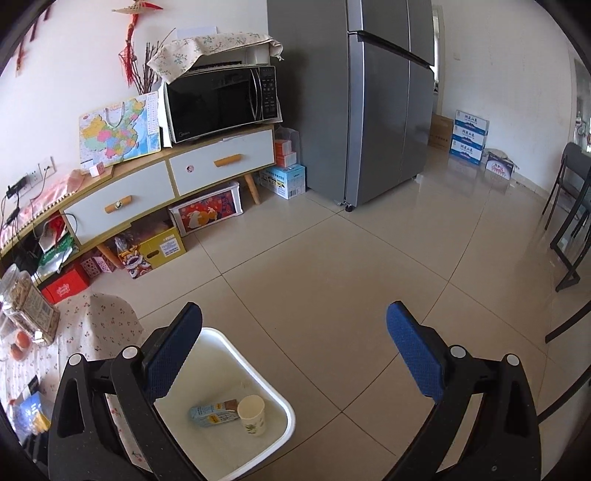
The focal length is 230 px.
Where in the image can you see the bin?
(284, 429)

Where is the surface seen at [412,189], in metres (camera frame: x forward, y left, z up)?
(1.253, -0.724, 0.323)

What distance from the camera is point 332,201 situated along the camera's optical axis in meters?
1.145

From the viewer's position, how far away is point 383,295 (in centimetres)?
68.5

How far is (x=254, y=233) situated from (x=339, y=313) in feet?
1.655

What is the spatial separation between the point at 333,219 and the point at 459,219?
2.353ft

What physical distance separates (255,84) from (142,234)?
77.1 cm

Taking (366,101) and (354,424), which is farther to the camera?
(366,101)

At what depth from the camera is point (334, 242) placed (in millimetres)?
900

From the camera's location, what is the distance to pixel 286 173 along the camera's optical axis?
43.30 inches

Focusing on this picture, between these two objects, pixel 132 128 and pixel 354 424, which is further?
pixel 132 128

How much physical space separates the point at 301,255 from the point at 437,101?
2.751m

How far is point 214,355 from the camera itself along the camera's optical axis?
13.79 inches

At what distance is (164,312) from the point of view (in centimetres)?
64.7

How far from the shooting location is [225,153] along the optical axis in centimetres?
86.0

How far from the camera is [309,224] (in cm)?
99.6

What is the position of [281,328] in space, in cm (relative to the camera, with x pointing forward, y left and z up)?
(61.6, 4.1, -24.6)

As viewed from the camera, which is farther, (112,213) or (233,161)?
(233,161)
